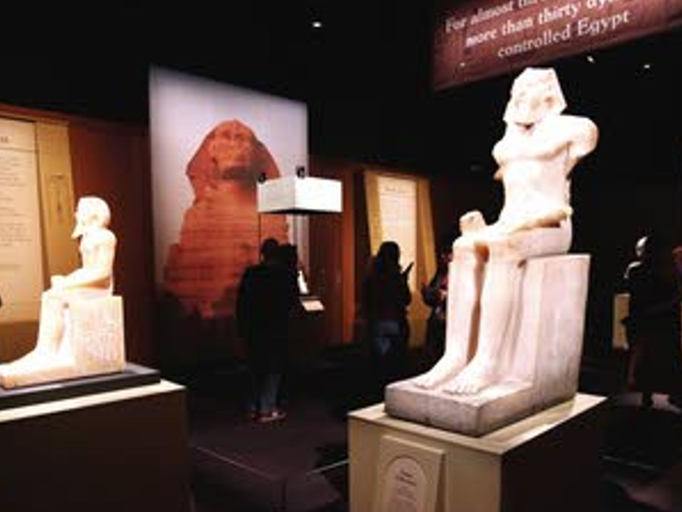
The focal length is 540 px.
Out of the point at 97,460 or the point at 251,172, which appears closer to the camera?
the point at 97,460

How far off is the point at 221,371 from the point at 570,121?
472cm

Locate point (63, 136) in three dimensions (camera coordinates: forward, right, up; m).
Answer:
(5.24, -2.49, 1.08)

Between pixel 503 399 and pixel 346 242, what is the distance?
5.37m

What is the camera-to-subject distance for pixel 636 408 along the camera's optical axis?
15.0 ft

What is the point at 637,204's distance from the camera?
7.08 metres

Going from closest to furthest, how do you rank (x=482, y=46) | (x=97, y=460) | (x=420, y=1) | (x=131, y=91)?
(x=97, y=460) → (x=482, y=46) → (x=420, y=1) → (x=131, y=91)

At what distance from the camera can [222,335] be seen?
19.6 ft

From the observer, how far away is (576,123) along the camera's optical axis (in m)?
2.48

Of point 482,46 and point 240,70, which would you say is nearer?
point 482,46

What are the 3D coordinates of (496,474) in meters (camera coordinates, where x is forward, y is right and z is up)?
(1.80, 0.54, -0.75)

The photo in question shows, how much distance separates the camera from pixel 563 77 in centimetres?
519

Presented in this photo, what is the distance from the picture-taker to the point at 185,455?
268 cm

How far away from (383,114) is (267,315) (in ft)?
14.3

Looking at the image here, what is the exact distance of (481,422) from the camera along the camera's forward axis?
199cm

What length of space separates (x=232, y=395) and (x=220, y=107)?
298 cm

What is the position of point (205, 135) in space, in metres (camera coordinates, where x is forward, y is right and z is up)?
(5.81, -1.37, 1.25)

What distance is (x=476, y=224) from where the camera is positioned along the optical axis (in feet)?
8.84

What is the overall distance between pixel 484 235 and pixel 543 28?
1.72 m

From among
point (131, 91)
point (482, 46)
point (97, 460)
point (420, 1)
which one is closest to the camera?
point (97, 460)

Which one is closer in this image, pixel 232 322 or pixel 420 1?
pixel 420 1

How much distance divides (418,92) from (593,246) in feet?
11.3

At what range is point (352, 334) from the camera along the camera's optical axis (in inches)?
297
